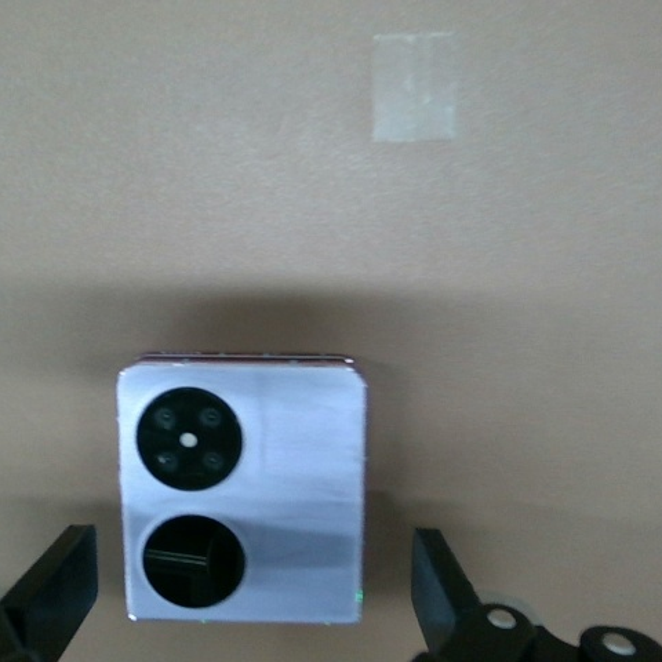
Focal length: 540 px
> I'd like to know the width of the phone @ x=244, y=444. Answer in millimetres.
72 mm.
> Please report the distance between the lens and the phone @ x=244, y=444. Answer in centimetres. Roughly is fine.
16 cm.
